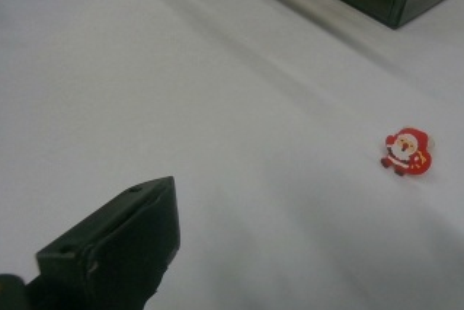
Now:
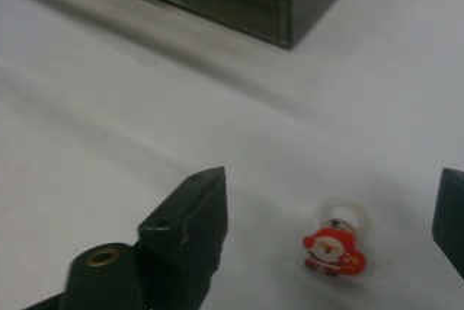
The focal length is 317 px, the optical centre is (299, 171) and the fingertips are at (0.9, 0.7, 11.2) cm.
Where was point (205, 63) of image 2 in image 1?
[328, 24]
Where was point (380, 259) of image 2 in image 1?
[439, 175]
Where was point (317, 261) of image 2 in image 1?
[392, 158]
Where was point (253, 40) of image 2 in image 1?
[367, 17]
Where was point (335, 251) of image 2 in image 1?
[410, 148]
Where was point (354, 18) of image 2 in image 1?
[452, 19]
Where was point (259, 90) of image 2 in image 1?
[366, 50]
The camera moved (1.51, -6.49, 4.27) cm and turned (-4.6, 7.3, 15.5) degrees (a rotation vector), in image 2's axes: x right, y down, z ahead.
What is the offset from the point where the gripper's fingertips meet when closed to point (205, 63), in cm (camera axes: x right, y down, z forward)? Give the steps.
In image 1: (328, 24)
Lens distortion: small
With the camera's turn undone = (328, 24) rotated by (4.6, -7.3, -15.5) degrees = (243, -6)
Disparity in y = -6 − 63 = -69 px
Pixels from centre = -6 − 171 = -177 px
Depth = (focal length × move down − pixels from centre × move ahead) / disparity = (317 × (-6.49) − (-177) × 4.27) / (-69) = (-2057.33 − (-755.79)) / (-69) = -1301.54 / (-69) = 18.9 cm
Right of the camera = (x − centre x) × depth / focal length = (205 − 299) × 18.9 / 317 = -5.6 cm
Down from the camera = (y − centre y) × depth / focal length = (63 − 171) × 18.9 / 317 = -6.4 cm
From the fingertips = (right, down, depth) − fingertips = (-5.6, -6.4, 18.9) − (0.9, 0.7, 11.2) = (-6.5, -7.1, 7.7) cm
If I closed now, would that point be between the fingertips? no
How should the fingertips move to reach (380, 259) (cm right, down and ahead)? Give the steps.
In image 1: (439, 175)
Lens distortion: small
With the camera's turn undone = (439, 175) rotated by (4.6, -7.3, -15.5) degrees = (387, 119)
Disparity in y = 119 − 259 = -140 px
Pixels from centre = 119 − 171 = -52 px
Depth = (focal length × move down − pixels from centre × move ahead) / disparity = (317 × (-6.49) − (-52) × 4.27) / (-140) = (-2057.33 − (-222.04)) / (-140) = -1835.29 / (-140) = 13.1 cm
Right of the camera = (x − centre x) × depth / focal length = (380 − 299) × 13.1 / 317 = 3.3 cm
Down from the camera = (y − centre y) × depth / focal length = (259 − 171) × 13.1 / 317 = 3.6 cm
From the fingertips = (right, down, depth) − fingertips = (3.3, 3.6, 13.1) − (0.9, 0.7, 11.2) = (2.4, 2.9, 1.9) cm
If I closed now, would that point be between the fingertips? no
